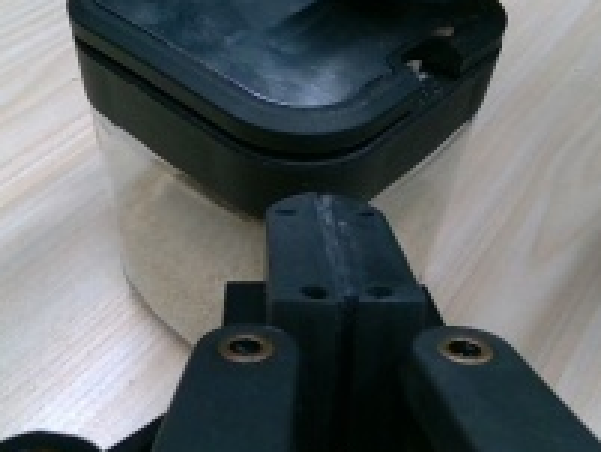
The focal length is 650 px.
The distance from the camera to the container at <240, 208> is 12.1 centimeters.
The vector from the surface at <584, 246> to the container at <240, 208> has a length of 14.1 centimeters.
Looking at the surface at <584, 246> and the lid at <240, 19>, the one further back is the surface at <584, 246>.
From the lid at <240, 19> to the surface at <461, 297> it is 11.2 centimeters.
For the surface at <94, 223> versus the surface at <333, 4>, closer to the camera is the surface at <333, 4>.
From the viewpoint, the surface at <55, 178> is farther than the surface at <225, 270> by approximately 8.0 centimeters.
